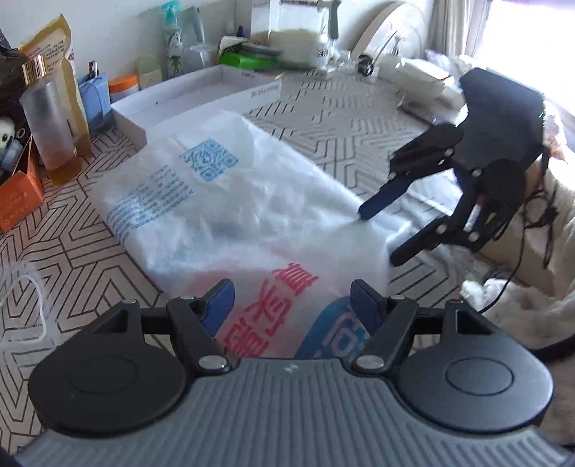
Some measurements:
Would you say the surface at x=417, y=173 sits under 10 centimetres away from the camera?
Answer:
No.
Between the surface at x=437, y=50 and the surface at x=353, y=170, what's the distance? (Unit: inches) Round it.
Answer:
Best guess: 107 inches.
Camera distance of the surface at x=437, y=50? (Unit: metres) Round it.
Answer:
Close to 1.97 metres.
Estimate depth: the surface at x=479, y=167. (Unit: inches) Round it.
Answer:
Roughly 8 inches.
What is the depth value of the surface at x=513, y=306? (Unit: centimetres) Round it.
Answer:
26 centimetres from the camera.
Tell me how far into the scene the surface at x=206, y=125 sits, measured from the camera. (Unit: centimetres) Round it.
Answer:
Its depth is about 29 centimetres.
